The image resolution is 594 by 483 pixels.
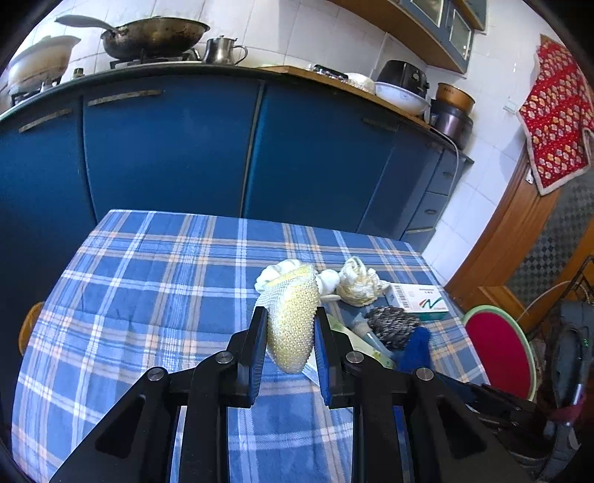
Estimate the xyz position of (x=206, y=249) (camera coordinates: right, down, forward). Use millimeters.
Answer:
(-111, -5, 281)

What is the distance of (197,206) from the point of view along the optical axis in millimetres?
506

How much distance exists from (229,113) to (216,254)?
1.029 feet

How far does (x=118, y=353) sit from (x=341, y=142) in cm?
63.9

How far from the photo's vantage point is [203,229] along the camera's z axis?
311 mm

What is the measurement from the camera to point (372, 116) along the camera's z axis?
0.539 meters

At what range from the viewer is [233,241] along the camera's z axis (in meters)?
0.304

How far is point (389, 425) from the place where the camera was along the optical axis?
44mm

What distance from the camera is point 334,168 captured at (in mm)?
611

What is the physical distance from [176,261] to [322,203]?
515mm

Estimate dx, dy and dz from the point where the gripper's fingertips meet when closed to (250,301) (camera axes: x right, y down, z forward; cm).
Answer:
(-4.4, 1.5, 10.7)

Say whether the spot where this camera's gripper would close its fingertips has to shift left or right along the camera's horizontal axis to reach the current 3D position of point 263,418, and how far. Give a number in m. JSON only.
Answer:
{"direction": "left", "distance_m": 0.022}

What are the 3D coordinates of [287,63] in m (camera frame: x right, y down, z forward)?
(-0.020, -0.822, 0.740)

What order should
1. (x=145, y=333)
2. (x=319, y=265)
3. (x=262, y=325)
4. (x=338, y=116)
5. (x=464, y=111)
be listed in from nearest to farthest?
(x=262, y=325) < (x=145, y=333) < (x=319, y=265) < (x=338, y=116) < (x=464, y=111)

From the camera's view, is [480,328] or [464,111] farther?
[464,111]

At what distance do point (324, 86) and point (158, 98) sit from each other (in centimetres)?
36.2

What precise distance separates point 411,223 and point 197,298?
3.641 ft

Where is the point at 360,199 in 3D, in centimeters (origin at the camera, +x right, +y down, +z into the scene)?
(23.7, -18.7, 75.4)

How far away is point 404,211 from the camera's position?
95.0 cm

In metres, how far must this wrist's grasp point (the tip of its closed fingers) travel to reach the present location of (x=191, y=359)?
0.113

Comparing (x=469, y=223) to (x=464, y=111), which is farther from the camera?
(x=469, y=223)

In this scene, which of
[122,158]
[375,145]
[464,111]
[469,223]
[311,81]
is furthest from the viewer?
[469,223]

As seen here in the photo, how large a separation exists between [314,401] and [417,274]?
27.0cm

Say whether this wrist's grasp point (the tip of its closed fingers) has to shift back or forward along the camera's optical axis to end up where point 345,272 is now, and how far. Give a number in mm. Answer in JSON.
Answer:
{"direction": "forward", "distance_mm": 108}

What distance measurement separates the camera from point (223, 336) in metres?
0.197

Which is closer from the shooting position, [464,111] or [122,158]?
[122,158]

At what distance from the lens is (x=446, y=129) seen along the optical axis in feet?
2.684
